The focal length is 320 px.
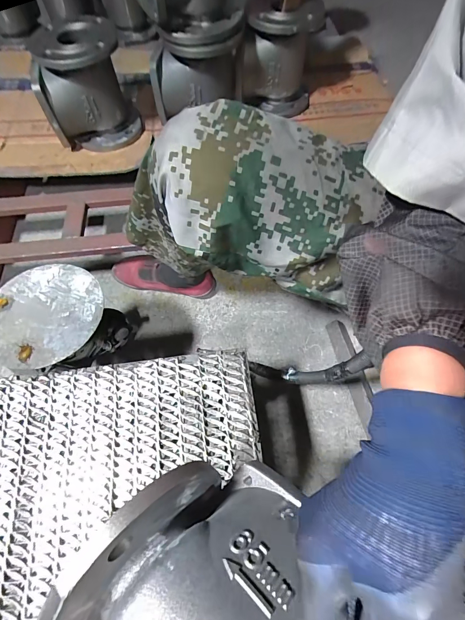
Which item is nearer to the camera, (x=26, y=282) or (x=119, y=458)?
(x=119, y=458)

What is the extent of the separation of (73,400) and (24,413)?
64mm

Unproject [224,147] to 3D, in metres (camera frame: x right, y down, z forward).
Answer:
(-0.008, -0.150, 0.295)

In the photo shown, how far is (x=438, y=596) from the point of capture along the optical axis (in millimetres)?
133

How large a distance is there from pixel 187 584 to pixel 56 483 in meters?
0.265

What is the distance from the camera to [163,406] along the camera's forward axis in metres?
0.440

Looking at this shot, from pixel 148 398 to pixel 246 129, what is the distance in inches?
13.83

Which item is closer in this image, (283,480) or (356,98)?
(283,480)

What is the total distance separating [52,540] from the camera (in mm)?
373

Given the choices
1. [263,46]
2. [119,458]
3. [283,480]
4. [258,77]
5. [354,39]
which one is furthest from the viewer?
[354,39]

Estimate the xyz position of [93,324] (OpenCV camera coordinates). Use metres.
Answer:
(-0.195, 0.020, 0.449)

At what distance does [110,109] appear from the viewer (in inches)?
27.77

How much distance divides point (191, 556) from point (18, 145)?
0.916 m

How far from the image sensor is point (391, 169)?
8.41 inches

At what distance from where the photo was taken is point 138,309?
726mm

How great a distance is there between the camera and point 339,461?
0.592 m

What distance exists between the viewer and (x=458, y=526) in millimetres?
142

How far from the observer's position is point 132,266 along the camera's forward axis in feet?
2.336

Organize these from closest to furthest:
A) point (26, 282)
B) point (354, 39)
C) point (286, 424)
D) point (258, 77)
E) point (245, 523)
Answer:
point (245, 523), point (26, 282), point (286, 424), point (258, 77), point (354, 39)

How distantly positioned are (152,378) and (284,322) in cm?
35.9

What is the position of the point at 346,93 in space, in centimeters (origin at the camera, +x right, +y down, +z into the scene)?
(31.0, -59.0, 87.1)

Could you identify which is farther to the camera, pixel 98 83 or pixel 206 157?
pixel 98 83

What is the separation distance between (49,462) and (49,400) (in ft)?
0.261
